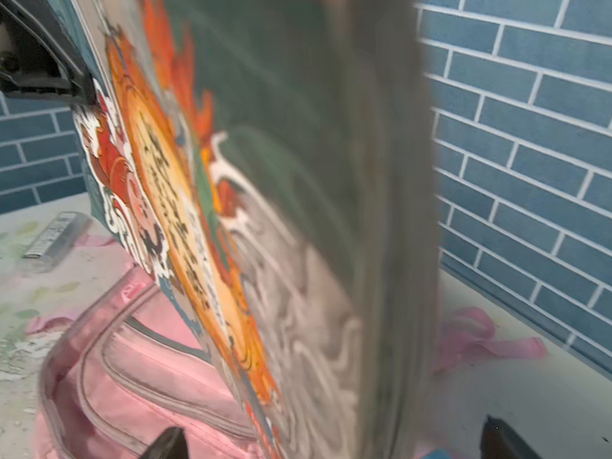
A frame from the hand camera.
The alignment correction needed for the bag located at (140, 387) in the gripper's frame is 16.5 centimetres to the left and 18.8 centimetres down.
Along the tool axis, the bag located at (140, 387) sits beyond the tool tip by 18.4 centimetres.
